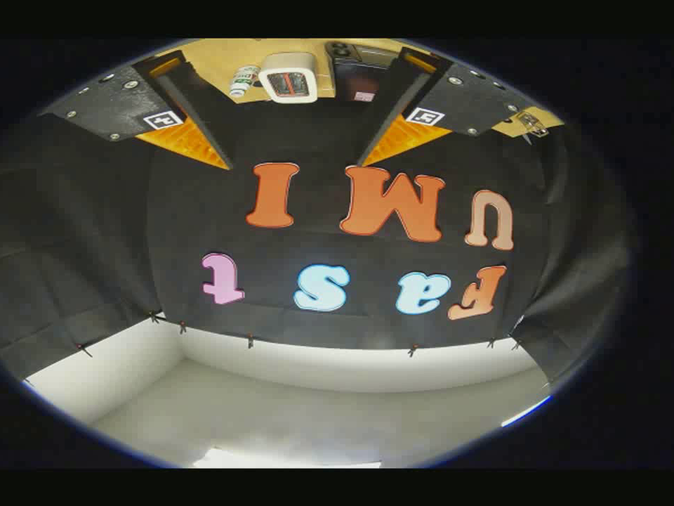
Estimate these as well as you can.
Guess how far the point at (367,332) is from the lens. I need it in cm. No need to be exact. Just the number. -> 97
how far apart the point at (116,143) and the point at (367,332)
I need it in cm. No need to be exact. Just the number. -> 149
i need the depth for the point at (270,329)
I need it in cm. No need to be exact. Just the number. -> 96
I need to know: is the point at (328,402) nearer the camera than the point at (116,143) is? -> no
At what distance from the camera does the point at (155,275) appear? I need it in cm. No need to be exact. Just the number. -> 90
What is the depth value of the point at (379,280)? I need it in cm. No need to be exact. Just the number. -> 89
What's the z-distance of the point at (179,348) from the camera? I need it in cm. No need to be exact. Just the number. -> 156
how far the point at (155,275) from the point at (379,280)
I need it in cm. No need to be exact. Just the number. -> 108
